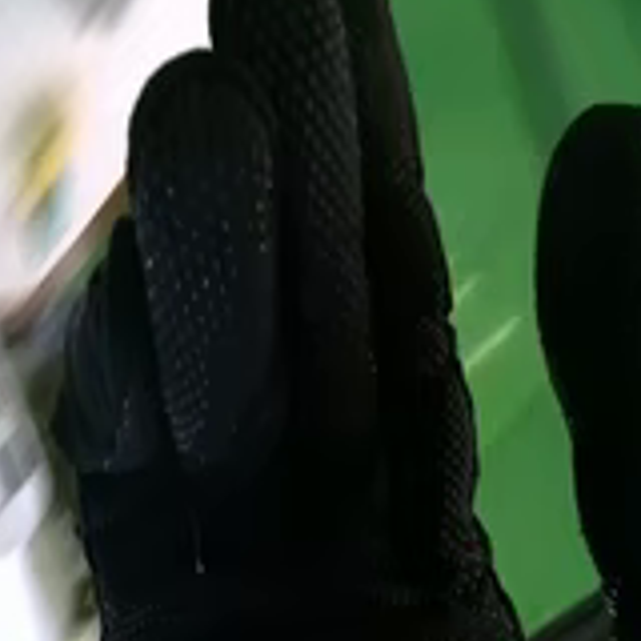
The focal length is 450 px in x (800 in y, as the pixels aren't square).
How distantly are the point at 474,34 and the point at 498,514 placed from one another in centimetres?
77.0

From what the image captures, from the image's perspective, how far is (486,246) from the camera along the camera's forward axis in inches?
50.10

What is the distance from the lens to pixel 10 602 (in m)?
2.52

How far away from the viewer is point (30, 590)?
8.247ft

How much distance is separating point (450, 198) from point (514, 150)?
0.18 m

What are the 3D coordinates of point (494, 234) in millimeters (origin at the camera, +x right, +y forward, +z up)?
(481, 1267, 134)

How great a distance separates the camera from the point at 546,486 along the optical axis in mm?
1321

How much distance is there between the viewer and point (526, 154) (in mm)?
1234

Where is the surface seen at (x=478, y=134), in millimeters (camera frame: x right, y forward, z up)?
(427, 1244, 283)

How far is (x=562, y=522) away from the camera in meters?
1.33

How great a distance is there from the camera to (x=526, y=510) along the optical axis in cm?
133.3

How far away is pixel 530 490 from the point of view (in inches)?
52.24

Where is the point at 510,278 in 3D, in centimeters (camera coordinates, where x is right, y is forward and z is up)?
(52.9, 127.4, 6.5)

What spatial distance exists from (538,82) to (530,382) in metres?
0.46

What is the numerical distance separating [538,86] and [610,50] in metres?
0.18

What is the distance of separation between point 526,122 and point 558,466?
0.56 m

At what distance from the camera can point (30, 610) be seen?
8.267 feet
